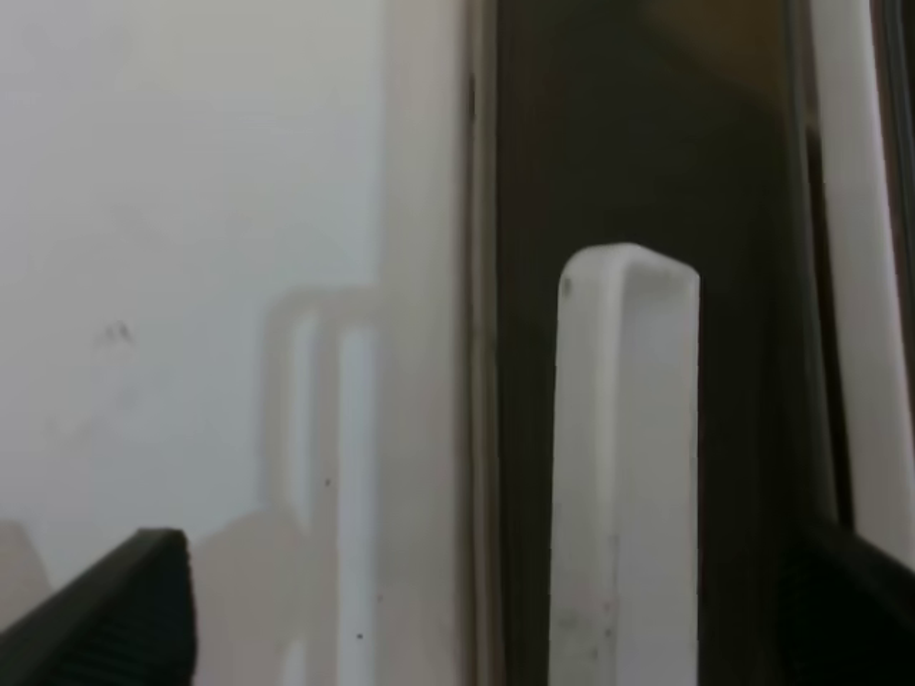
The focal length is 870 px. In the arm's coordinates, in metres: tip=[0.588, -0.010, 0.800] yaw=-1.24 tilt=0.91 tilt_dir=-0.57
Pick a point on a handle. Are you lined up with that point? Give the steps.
Handle: pixel (625, 473)
Where the gripper would land if lowered vertically: (218, 532)
Offset right in the image ≈ 0.041 m
Offset up in the image ≈ 0.011 m
Image right, in the arm's axes = (cos(yaw), sin(yaw)) = (cos(-1.24), sin(-1.24)) = (0.325, -0.946)
Image up, in the arm's axes = (-sin(yaw), cos(yaw)) = (0.946, 0.325)
Move = offset right × image right + offset up × image up = 0.041 × (0.325, -0.946) + 0.011 × (0.946, 0.325) = (0.024, -0.035) m
New position = tip + move = (0.588, -0.010) + (0.024, -0.035) = (0.612, -0.045) m
Length of the move = √(0.024² + (-0.035)²) = 0.042 m
Lined up (within 0.02 m)? 0.042 ≥ 0.02, so no
